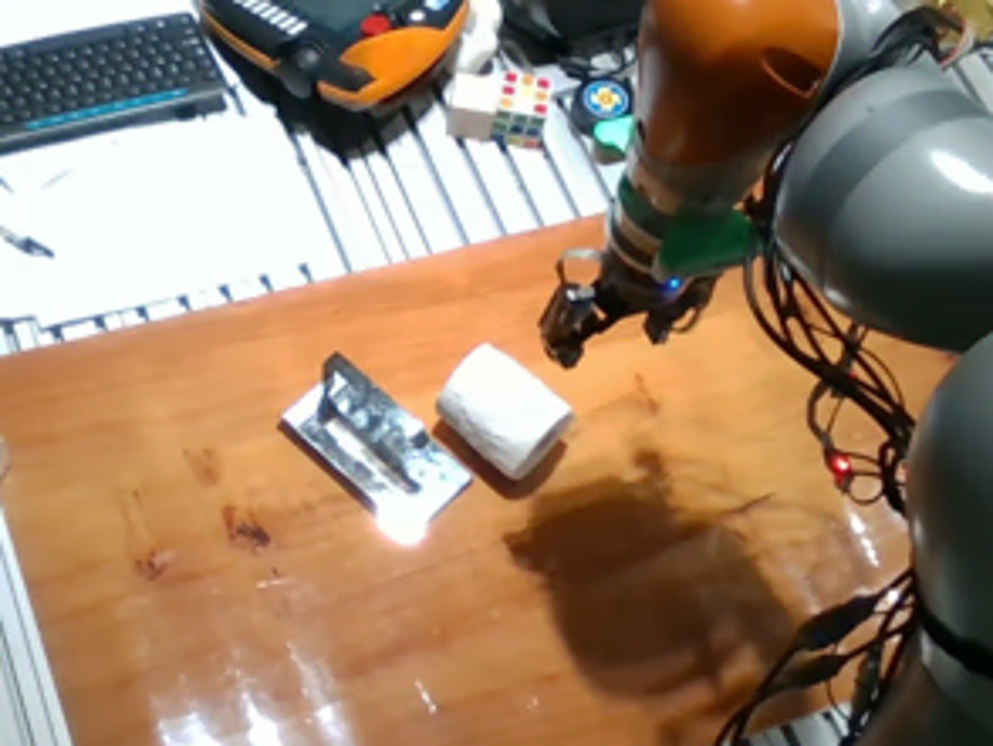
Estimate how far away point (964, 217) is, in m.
0.817
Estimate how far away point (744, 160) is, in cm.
104.3
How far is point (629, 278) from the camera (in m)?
1.207
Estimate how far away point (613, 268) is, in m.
1.217
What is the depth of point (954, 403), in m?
0.736
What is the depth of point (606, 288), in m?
1.238
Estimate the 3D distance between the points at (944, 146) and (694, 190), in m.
0.266
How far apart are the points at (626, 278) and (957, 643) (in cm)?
47.6
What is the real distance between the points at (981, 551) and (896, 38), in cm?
40.9
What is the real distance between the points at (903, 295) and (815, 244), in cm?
6.2
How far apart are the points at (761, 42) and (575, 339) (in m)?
0.371
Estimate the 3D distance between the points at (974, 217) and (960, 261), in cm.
2.4
